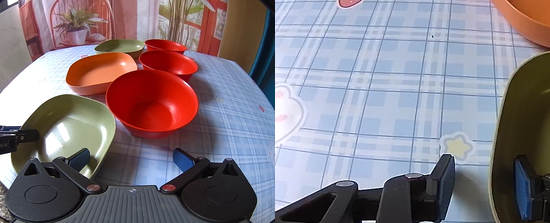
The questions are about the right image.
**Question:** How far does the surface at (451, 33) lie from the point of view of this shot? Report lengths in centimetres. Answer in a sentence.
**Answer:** The camera is separated from the surface at (451, 33) by 23.4cm.

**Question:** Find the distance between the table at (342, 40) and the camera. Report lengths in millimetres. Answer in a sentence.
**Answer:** Seen from the camera, the table at (342, 40) lies at a depth of 238mm.

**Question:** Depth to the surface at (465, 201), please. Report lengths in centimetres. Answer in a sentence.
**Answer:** From the viewpoint of this photo, the surface at (465, 201) is 15.9cm away.

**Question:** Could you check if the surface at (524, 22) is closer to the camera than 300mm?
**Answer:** yes

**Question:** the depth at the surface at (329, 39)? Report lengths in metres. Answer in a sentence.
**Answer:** The distance between the lens and the surface at (329, 39) is 0.239m.

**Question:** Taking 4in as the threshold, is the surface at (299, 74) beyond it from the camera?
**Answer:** yes

